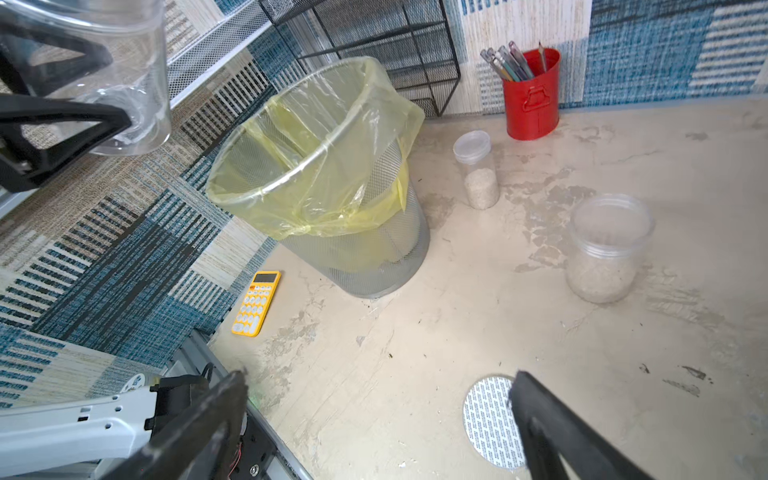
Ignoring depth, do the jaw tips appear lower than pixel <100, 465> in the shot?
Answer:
no
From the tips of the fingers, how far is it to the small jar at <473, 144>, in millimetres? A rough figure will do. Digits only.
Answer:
398
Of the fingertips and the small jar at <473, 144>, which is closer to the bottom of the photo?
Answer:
the fingertips
